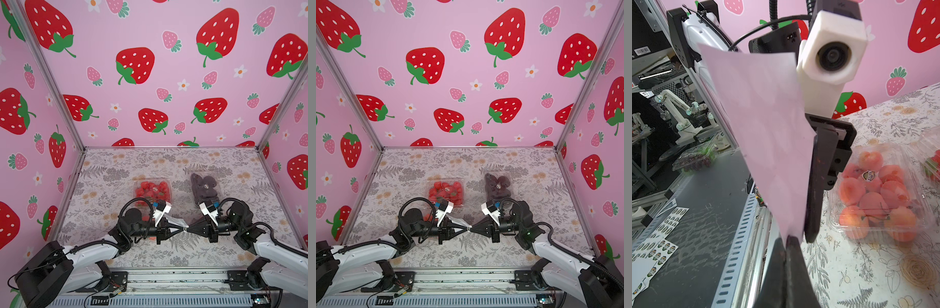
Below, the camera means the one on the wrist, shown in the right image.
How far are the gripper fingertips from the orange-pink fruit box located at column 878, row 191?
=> It measures 24 centimeters.
